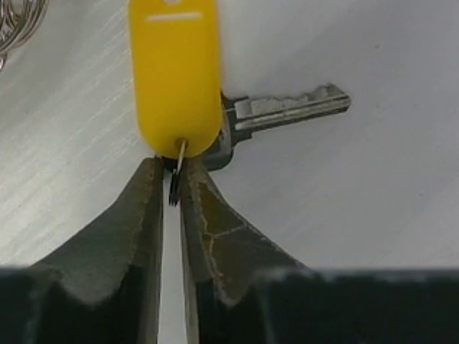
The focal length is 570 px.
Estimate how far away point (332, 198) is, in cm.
15.8
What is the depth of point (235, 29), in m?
0.145
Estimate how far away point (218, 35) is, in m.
0.144
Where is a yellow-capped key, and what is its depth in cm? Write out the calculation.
Pixel: (171, 9)
Endpoints: (133, 66), (218, 58)
Size in the image = sqrt((218 - 133)^2 + (66 - 58)^2) = 85 px
Physical size: about 2.1 cm
Distance = focal length * physical size / size in the image = 570 * 2.1 / 85 = 14.1 cm
